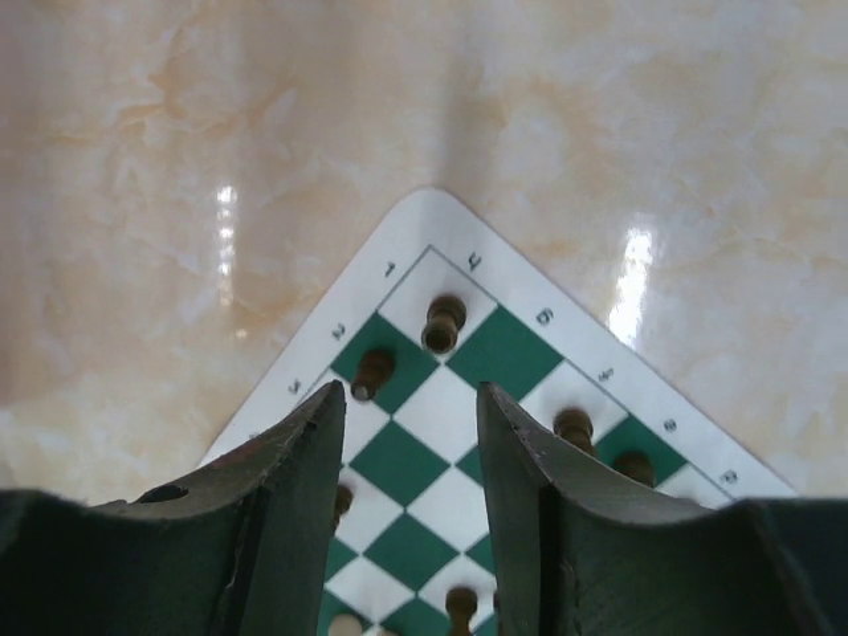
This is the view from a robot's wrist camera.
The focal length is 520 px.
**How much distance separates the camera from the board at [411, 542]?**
10.4 inches

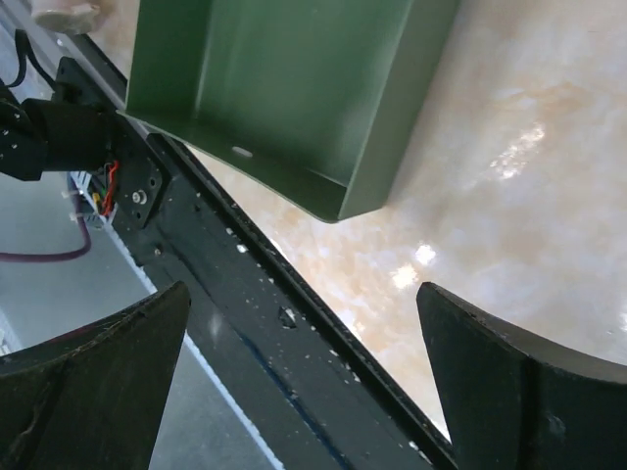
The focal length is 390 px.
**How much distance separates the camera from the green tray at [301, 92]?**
10.0 inches

